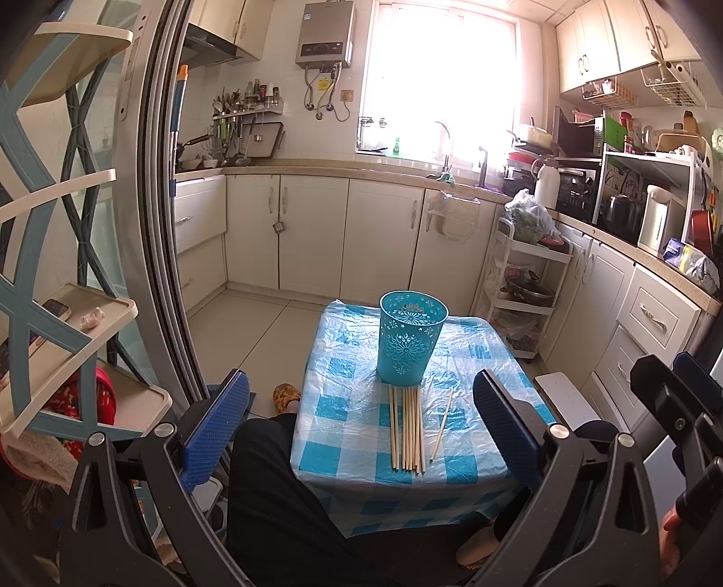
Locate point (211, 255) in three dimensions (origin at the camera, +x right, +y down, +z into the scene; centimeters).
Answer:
(-83.8, -21.8, 141.3)

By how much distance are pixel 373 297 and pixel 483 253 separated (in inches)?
25.36

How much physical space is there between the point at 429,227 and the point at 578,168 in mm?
1043

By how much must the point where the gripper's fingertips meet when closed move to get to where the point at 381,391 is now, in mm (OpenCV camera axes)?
(42, 155, 386)

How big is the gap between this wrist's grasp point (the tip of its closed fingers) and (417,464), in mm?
333

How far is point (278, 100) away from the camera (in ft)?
5.016

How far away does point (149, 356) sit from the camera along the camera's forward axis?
408 mm

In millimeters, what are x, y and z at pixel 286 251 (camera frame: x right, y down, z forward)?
(-402, -232, 1493)

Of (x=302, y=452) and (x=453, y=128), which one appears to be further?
(x=453, y=128)

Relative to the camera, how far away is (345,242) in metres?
1.423

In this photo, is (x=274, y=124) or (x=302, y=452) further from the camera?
(x=274, y=124)

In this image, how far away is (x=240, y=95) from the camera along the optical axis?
1508 millimetres

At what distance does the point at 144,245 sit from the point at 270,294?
4.393 feet

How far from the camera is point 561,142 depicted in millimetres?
1104

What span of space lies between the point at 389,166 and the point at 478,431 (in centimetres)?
168.9

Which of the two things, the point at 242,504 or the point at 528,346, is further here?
the point at 528,346

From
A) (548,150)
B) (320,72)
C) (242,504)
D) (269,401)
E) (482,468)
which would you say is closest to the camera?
(242,504)

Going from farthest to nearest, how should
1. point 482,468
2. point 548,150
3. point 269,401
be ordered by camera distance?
point 548,150, point 269,401, point 482,468

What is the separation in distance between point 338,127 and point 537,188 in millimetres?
1304

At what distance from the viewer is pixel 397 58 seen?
1423mm

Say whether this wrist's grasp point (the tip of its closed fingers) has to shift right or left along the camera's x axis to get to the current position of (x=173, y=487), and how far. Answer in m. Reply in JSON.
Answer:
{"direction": "left", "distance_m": 0.045}

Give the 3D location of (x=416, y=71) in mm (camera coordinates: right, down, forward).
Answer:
(400, -1548, 1449)

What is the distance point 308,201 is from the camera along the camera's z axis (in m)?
1.353

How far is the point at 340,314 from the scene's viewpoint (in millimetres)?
751

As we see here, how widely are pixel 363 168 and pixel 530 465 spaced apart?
185.7cm

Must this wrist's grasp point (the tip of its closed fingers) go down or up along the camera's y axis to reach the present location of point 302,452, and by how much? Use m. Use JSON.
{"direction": "down", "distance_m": 0.206}

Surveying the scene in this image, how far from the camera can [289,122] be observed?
64.30 inches
